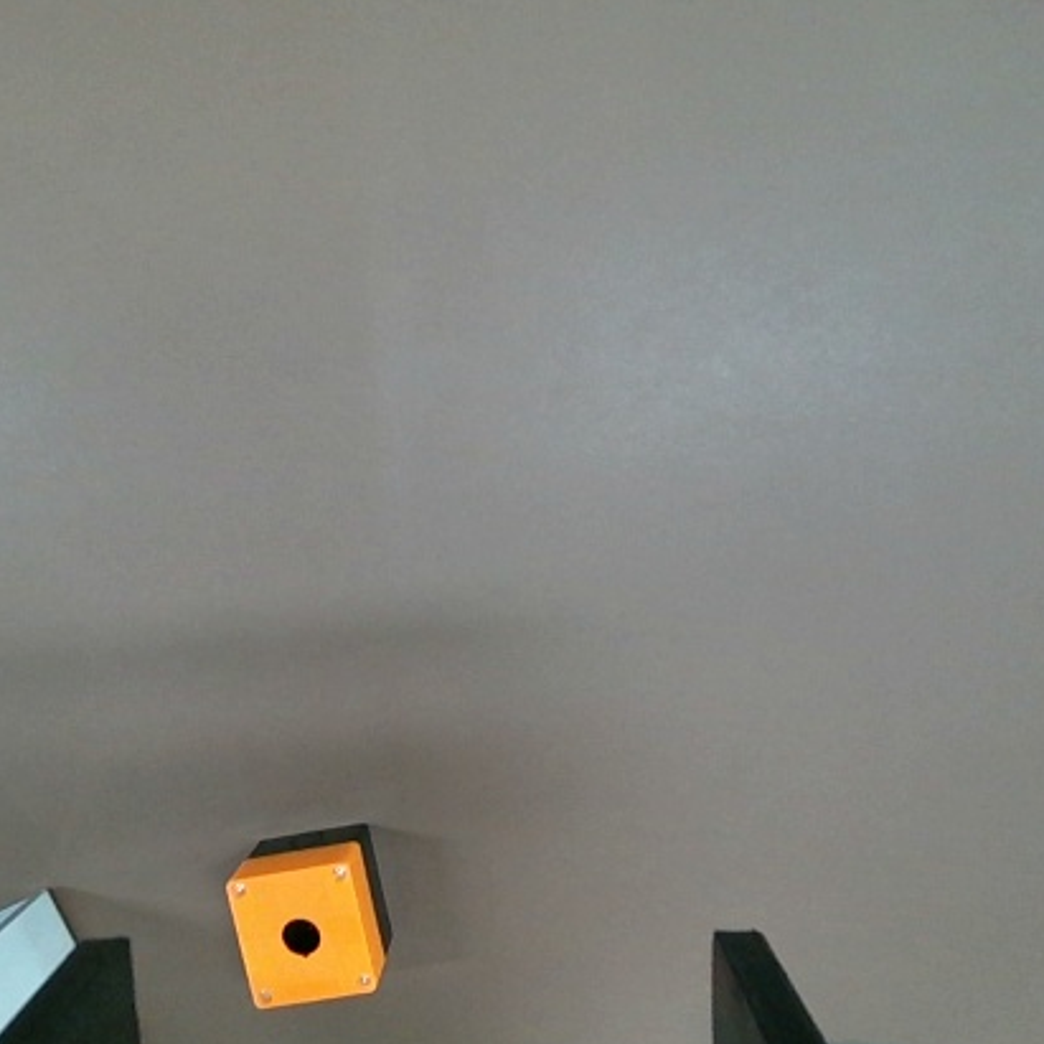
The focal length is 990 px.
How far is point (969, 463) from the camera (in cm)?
55.4
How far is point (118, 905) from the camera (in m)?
0.619
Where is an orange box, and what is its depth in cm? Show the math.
Pixel: (306, 897)
Opposite edges: (294, 837), (326, 999)
Size in the image = sqrt((326 - 294)**2 + (999 - 837)**2) = 165 px
Real size ~ 9.3 cm
Distance = focal length * real size / size in the image = 990 * 9.3 / 165 = 55.8 cm
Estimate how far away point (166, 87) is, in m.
0.556
